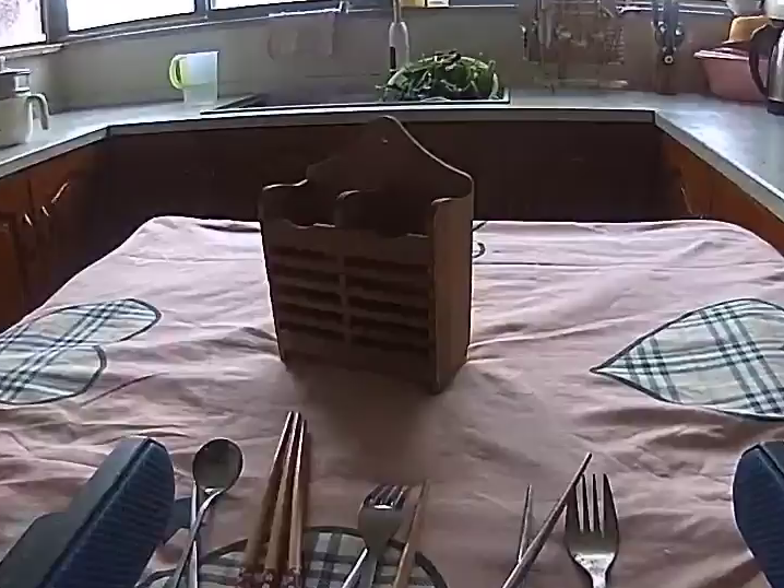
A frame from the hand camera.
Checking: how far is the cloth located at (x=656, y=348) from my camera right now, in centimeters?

52.3 cm.

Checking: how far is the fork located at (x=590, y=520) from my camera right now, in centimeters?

33.2 cm.

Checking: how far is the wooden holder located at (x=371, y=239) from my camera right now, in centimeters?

46.1 cm.

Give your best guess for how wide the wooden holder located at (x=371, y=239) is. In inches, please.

6.2 in.

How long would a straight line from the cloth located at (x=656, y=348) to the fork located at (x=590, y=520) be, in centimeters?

22.2 cm.

